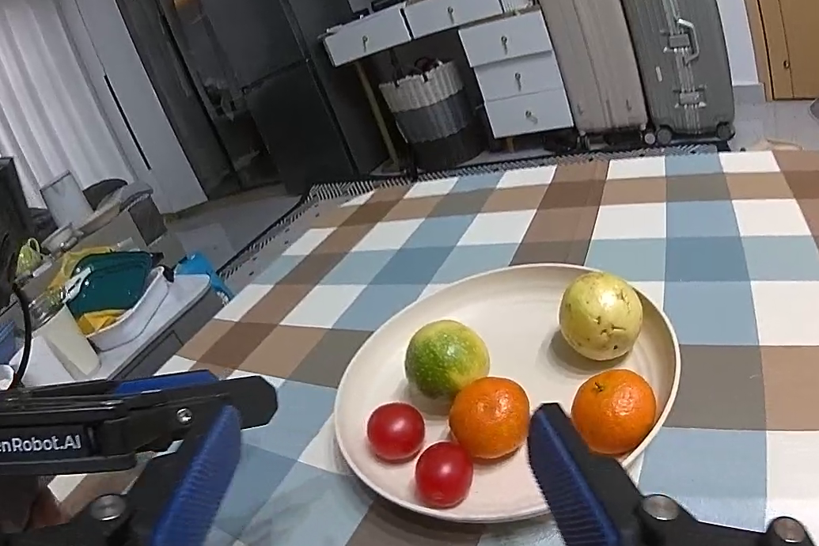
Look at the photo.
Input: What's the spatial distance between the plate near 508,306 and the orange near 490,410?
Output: ~4.9 in
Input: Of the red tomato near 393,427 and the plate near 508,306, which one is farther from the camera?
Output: the plate
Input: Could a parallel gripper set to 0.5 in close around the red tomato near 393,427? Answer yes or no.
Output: no
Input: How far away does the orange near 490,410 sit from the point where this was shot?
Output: ~8.8 in
